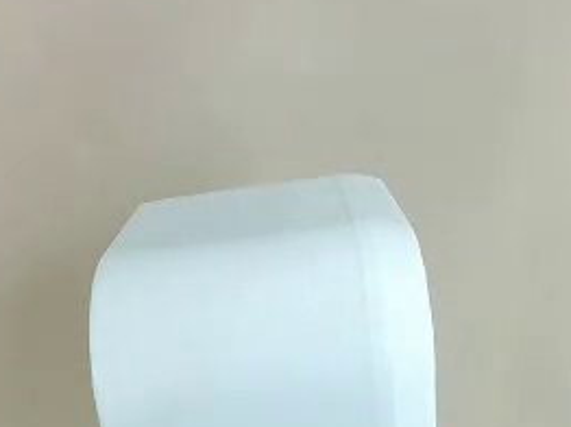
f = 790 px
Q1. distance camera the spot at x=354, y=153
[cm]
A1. 30.1 centimeters

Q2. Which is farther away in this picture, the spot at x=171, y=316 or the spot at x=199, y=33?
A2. The spot at x=199, y=33

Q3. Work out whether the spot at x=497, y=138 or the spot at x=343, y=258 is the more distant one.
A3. The spot at x=497, y=138

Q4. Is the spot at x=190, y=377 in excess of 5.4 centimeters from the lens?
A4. Yes

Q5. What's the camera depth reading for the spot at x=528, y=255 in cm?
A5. 32.2 centimeters

